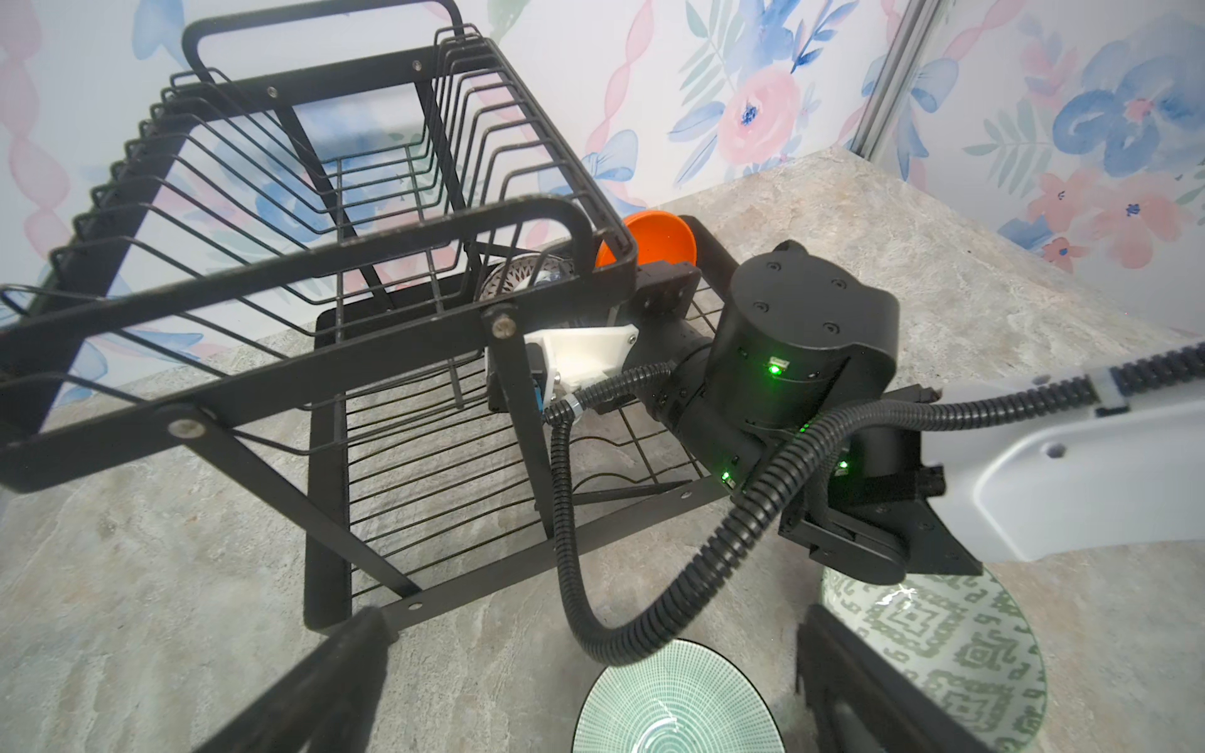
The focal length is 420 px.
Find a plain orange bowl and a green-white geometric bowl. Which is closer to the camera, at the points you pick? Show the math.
Plain orange bowl: pixel (663, 236), depth ~ 42.8 cm
Green-white geometric bowl: pixel (680, 701), depth ~ 27.4 cm
Depths: 27.4 < 42.8
Answer: green-white geometric bowl
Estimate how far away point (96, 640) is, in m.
0.311
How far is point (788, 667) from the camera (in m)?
0.289
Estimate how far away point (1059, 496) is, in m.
0.155
